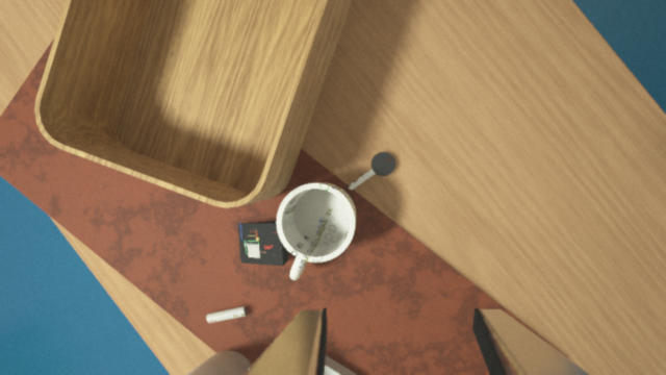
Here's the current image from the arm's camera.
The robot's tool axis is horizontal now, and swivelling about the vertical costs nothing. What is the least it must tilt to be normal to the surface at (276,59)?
about 90 degrees
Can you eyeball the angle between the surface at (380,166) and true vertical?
about 90 degrees
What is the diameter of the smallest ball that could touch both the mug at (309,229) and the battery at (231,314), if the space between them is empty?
about 8 cm
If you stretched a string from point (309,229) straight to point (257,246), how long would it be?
about 6 cm
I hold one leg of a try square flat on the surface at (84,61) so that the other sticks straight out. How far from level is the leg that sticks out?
about 0 degrees
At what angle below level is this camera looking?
about 85 degrees
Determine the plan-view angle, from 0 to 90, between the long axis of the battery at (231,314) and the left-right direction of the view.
about 13 degrees
